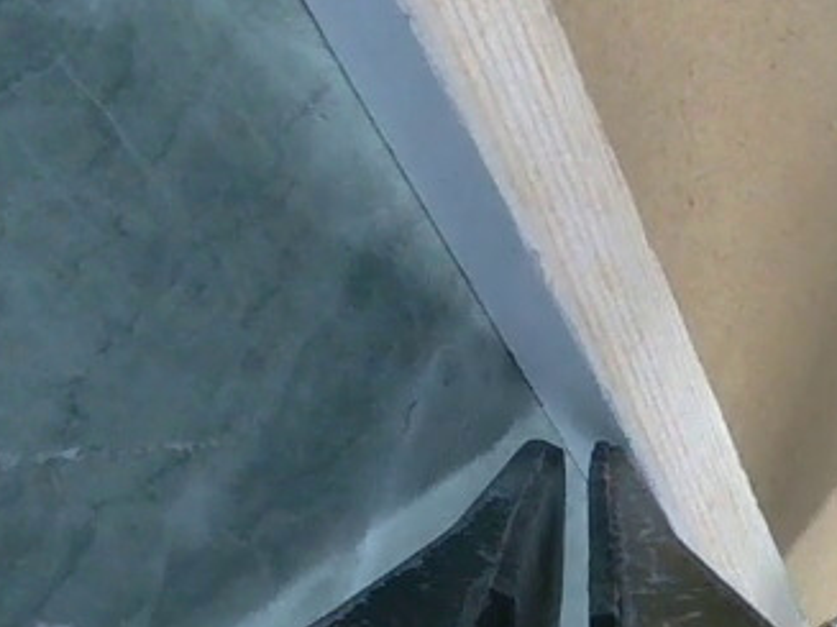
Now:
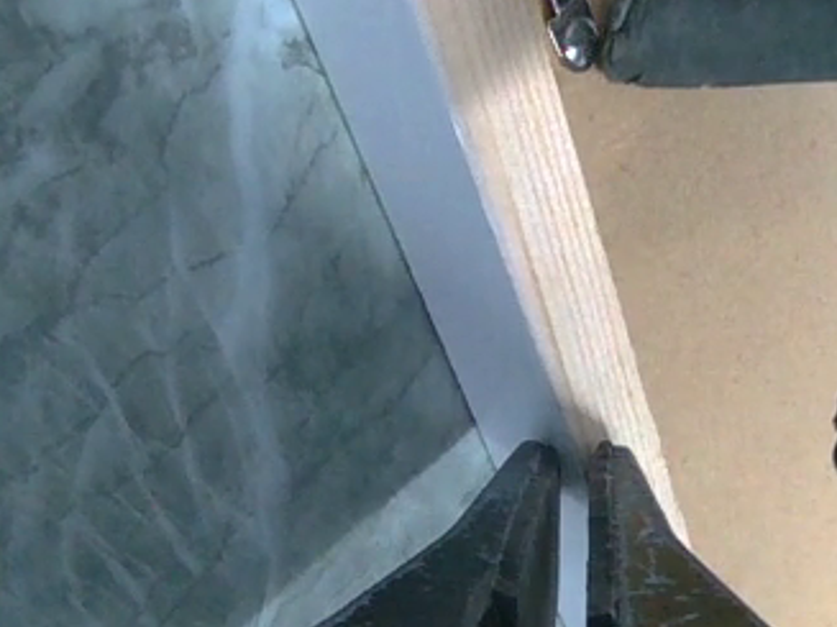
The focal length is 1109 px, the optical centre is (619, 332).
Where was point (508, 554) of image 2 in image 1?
on the gripper
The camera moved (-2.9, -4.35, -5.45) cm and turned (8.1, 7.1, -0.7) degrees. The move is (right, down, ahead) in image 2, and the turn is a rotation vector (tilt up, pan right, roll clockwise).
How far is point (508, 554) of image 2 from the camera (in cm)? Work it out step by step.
Match in image 1: it moves with the camera, so can't triangulate
Depth by eye ≈ 10.1 cm
